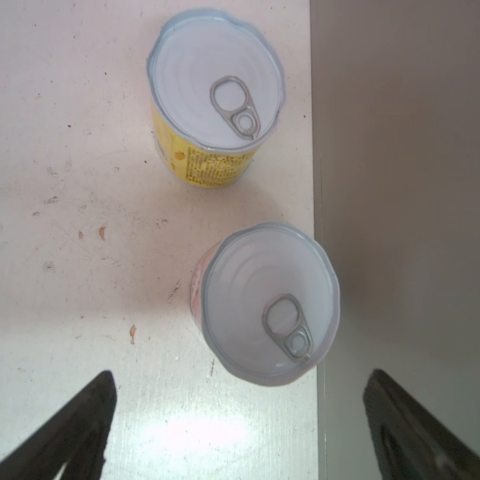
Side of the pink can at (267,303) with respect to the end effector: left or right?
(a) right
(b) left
(a) right
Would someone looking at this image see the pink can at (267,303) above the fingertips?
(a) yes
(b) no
(a) yes
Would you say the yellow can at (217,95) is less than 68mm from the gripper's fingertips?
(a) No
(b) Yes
(a) No
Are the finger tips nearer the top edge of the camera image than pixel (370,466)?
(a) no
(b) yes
(b) yes
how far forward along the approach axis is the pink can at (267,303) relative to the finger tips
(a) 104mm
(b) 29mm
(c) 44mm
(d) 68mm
(c) 44mm
